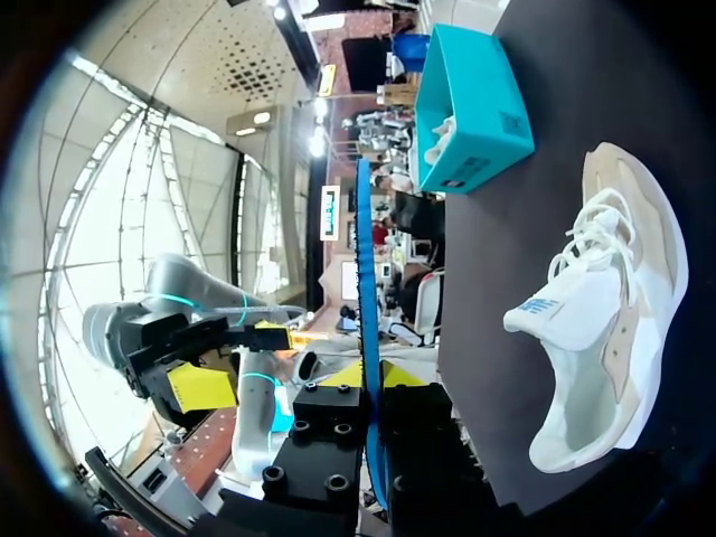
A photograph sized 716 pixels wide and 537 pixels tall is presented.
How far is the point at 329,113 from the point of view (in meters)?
5.42

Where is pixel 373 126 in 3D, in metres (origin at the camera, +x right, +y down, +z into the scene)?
(-0.010, -2.855, 3.900)

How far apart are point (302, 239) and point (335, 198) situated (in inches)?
65.90

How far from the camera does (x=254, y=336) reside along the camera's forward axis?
187mm

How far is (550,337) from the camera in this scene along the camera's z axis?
0.287ft

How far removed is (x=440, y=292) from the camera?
1.45 metres

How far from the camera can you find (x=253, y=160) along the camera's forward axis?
18.278 feet

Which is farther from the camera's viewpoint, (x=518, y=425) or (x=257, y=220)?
(x=257, y=220)

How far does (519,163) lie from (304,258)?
24.617ft

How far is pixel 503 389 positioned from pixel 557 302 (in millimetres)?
380

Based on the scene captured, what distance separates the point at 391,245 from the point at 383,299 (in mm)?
795

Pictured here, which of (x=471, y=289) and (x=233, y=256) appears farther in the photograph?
(x=233, y=256)

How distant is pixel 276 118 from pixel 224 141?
5.256ft

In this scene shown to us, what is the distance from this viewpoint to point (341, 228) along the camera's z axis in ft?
23.02

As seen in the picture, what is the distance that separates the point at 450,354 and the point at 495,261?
42.7 centimetres

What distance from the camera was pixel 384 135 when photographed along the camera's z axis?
4.34 m

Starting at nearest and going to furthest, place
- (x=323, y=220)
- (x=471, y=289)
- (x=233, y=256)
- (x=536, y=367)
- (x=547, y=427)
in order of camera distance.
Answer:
(x=547, y=427) < (x=536, y=367) < (x=471, y=289) < (x=233, y=256) < (x=323, y=220)

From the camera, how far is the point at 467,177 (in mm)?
462

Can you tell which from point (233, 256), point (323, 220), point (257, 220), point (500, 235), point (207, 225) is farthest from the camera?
point (323, 220)

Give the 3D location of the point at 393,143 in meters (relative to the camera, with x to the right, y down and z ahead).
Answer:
(0.419, -2.807, 4.469)

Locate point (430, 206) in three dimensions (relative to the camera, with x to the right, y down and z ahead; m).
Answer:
(0.457, -0.557, 1.815)

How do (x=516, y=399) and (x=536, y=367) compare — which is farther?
(x=516, y=399)

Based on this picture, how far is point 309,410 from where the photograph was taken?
7.0 centimetres
